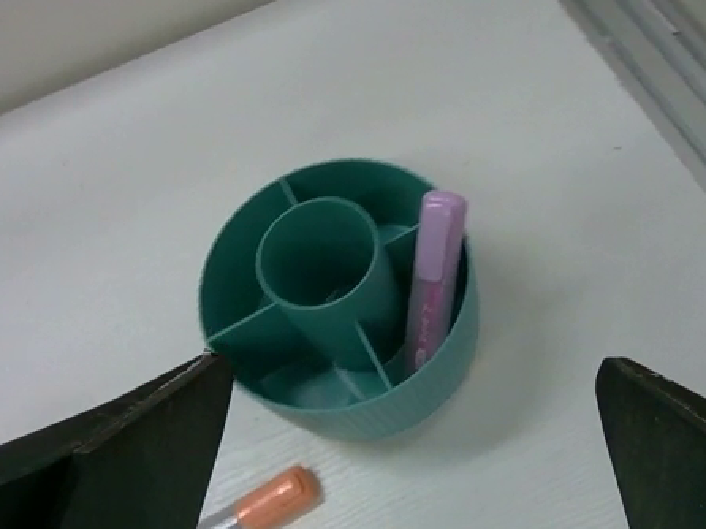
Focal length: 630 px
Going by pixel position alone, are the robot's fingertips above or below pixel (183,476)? Above
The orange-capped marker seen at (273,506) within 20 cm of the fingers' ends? No
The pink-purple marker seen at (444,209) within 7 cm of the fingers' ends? No
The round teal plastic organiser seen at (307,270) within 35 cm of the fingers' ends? Yes
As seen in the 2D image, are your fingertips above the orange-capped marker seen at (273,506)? Yes
